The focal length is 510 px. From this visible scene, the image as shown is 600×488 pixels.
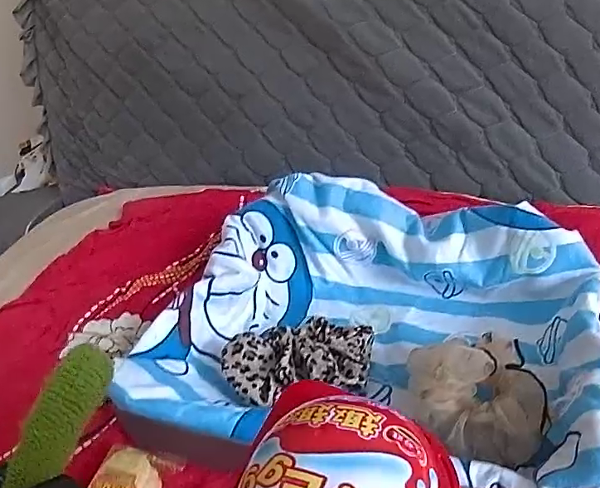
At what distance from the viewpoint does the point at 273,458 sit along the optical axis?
0.092 m

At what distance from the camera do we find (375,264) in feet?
1.429

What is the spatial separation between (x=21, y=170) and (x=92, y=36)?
0.589 m

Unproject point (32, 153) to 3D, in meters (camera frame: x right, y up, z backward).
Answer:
(-0.673, 0.275, -1.175)

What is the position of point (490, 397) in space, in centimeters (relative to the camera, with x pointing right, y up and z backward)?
(10.7, -8.3, -26.2)

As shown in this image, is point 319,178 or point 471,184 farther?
point 471,184

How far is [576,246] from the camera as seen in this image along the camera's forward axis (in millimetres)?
338

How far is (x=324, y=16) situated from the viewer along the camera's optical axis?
62.5cm

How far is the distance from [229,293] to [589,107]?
1.577ft

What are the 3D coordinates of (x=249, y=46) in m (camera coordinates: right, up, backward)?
(-0.073, 0.282, -0.678)

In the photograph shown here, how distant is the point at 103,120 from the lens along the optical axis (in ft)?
2.610

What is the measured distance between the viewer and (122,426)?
0.342m

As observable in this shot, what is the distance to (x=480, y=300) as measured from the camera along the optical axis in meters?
0.382

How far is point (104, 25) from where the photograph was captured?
2.401 feet

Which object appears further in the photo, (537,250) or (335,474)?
(537,250)

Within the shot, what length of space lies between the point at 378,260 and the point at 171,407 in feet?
0.721

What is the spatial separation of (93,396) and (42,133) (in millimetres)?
874

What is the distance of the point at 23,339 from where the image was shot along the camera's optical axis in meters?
0.438

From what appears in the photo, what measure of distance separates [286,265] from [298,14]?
0.377 m

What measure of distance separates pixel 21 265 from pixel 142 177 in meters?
0.258

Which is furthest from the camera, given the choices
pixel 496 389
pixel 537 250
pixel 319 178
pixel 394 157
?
pixel 394 157

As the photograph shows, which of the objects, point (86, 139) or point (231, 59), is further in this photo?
point (86, 139)

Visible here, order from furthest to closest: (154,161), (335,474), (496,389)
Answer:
1. (154,161)
2. (496,389)
3. (335,474)
